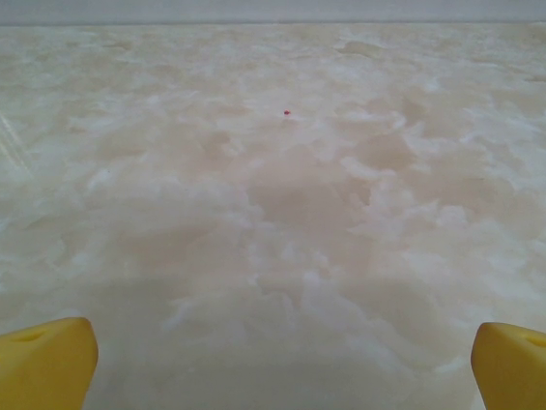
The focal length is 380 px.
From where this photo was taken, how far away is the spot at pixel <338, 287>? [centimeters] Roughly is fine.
Approximately 18 centimeters.

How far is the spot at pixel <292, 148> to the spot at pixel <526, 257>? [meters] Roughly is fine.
approx 0.15 meters

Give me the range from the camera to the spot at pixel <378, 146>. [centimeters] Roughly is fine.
Roughly 25 centimeters.

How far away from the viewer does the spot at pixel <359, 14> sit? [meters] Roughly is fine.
Estimated at 0.42 meters.

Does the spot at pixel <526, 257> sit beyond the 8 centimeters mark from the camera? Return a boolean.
True

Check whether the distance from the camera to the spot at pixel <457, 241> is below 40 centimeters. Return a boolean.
True

